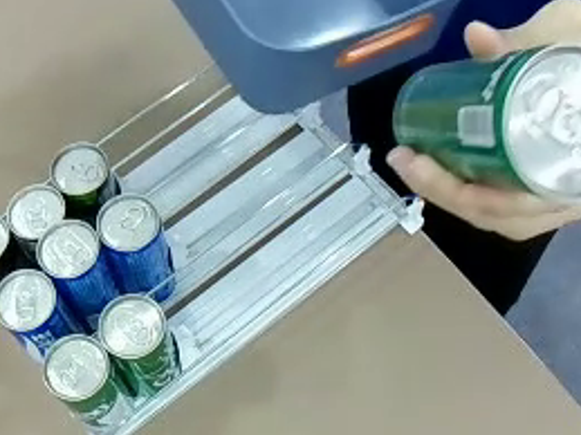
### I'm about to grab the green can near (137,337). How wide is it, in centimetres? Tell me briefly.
Around 5 cm, I'd say.

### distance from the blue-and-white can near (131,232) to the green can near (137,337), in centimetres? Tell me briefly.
It comes to 9 cm.

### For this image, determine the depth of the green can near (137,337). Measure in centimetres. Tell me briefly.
It's 61 cm away.

